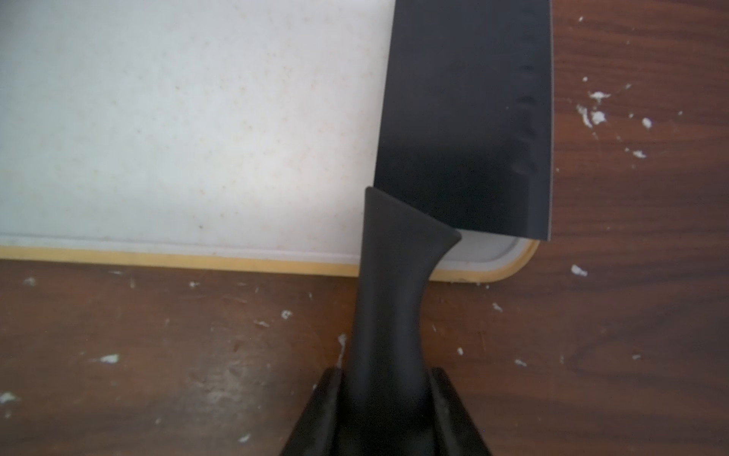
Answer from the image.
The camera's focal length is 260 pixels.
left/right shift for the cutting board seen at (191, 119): left 8 centimetres
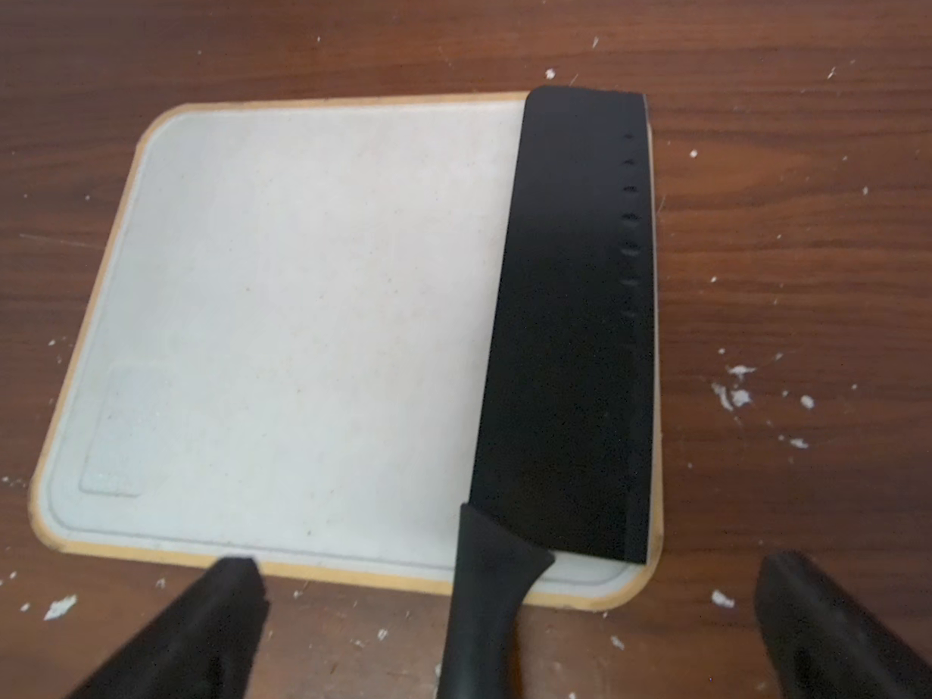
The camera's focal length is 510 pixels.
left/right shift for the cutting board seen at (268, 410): left 10 centimetres
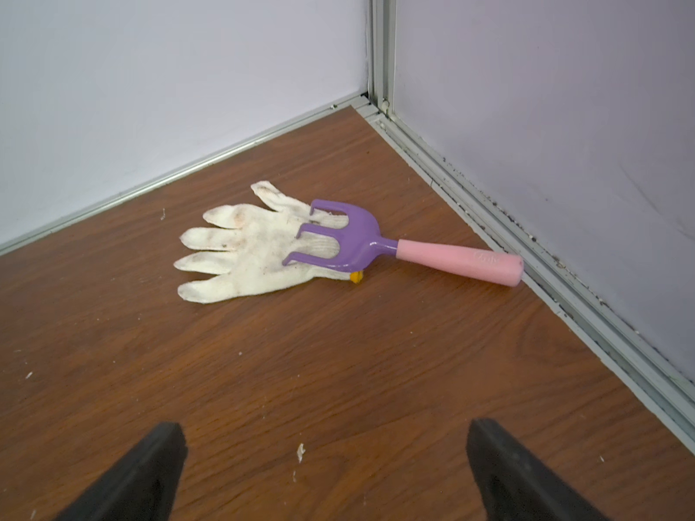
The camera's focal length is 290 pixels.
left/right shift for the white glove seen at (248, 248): left 7 centimetres
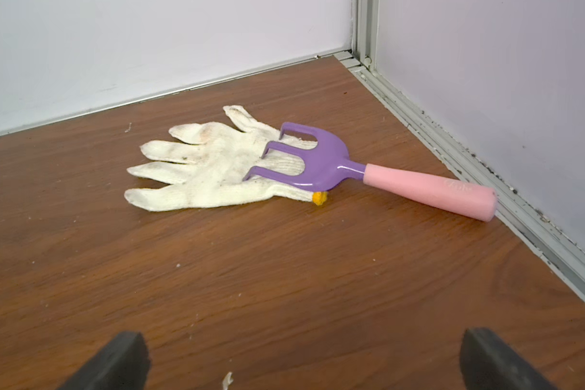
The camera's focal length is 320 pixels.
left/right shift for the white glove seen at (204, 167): left 9 centimetres
